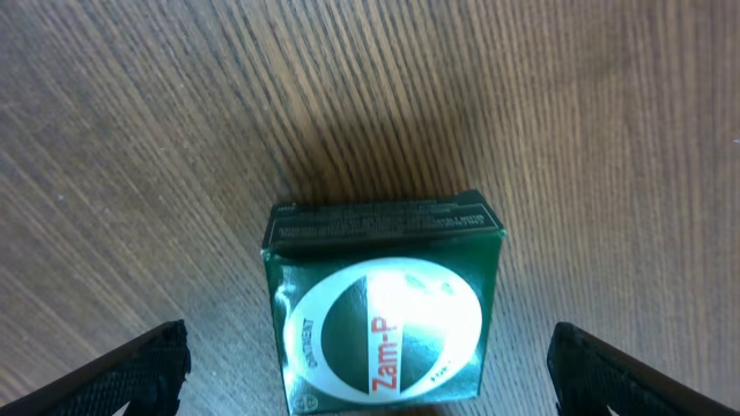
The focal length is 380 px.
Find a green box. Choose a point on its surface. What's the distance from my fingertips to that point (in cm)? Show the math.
Where the fingertips would meet: pixel (367, 341), depth: about 9.5 cm
Green box: pixel (382, 267), depth: about 9.7 cm
Ahead = object depth - fingertip depth = 9.7 - 9.5 = 0.2 cm
Right of the fingertips: about 0.4 cm
Down from the fingertips: about -1.9 cm
Straight-line distance = sqrt(ahead^2 + right^2 + down^2) = sqrt(0.2^2 + 0.4^2 + (-1.9)^2) = 2.0 cm
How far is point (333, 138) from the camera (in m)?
0.11
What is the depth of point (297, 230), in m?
0.10
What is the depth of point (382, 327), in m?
0.10
